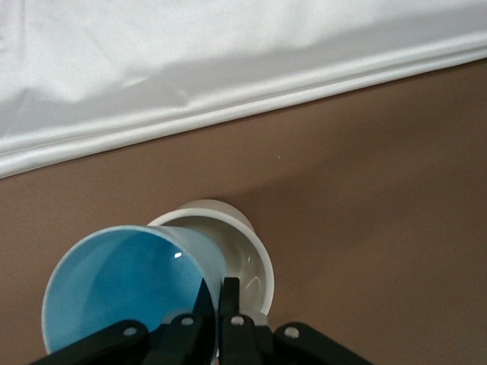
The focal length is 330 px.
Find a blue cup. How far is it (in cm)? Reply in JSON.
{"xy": [139, 273], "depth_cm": 20.4}
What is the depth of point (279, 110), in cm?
27.4
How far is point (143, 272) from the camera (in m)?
0.207
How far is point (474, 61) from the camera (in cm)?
27.4
